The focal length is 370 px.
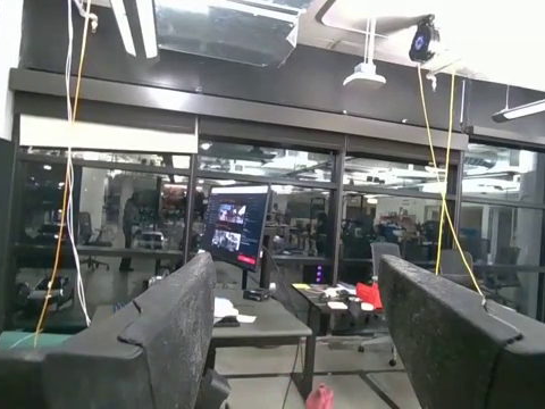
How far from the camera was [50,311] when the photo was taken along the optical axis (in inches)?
125.97

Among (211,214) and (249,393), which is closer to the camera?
(211,214)

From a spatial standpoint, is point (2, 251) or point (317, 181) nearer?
point (2, 251)

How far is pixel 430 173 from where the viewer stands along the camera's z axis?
3.914 m

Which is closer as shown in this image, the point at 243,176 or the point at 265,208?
the point at 265,208

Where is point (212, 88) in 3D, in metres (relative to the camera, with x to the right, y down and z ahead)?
(-0.543, -1.058, 3.340)

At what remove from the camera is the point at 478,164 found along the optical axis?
448.8cm

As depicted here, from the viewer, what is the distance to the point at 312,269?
3581 millimetres

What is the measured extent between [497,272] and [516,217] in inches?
28.66

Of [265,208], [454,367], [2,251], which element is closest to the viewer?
[454,367]

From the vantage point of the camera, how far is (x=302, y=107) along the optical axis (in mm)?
3522

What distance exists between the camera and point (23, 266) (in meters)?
3.146

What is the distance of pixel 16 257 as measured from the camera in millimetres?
3125

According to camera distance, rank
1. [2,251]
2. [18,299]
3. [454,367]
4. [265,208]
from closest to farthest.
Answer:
[454,367] < [265,208] < [2,251] < [18,299]

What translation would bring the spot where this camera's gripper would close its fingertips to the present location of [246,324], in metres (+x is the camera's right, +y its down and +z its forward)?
(-0.101, 0.410, 1.204)

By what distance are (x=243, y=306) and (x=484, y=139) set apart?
12.755ft

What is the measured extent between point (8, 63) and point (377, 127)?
329.5 centimetres

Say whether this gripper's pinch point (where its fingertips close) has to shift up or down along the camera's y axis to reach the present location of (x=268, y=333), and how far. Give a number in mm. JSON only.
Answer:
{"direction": "down", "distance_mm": 422}

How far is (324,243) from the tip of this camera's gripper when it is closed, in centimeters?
360.6

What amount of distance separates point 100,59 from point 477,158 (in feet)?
13.953

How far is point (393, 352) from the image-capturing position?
343.7 centimetres

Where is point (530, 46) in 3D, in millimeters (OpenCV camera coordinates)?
(2408, -1478, 3428)

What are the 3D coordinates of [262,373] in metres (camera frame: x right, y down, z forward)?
(-0.080, 1.377, 2.995)

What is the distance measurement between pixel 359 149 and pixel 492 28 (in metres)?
1.549

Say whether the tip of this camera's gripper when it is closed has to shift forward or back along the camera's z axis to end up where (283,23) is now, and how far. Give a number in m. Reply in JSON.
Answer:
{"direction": "forward", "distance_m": 2.587}

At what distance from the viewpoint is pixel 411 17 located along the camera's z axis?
326.3cm

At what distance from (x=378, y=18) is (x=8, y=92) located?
10.621 ft
